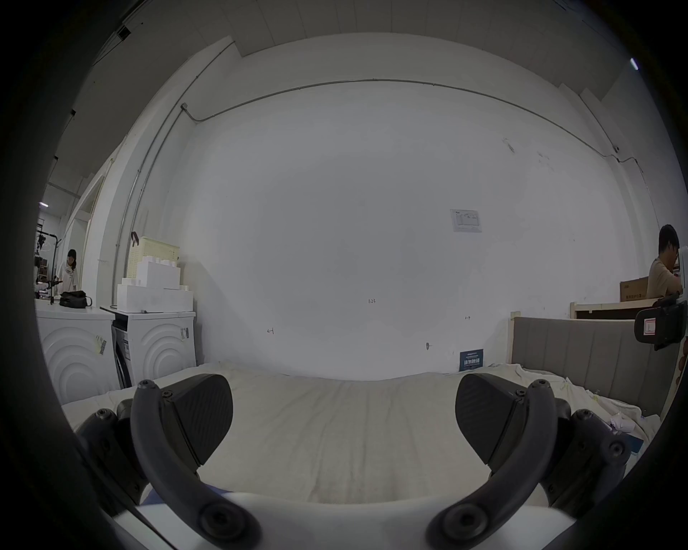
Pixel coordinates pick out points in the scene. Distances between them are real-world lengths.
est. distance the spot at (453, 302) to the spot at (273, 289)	1.14 m
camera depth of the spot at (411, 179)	1.26 m
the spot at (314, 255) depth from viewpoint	1.25 m
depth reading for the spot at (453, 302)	1.13 m
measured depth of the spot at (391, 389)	0.90 m
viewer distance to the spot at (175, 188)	1.52 m
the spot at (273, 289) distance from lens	1.25 m
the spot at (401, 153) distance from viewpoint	1.29 m
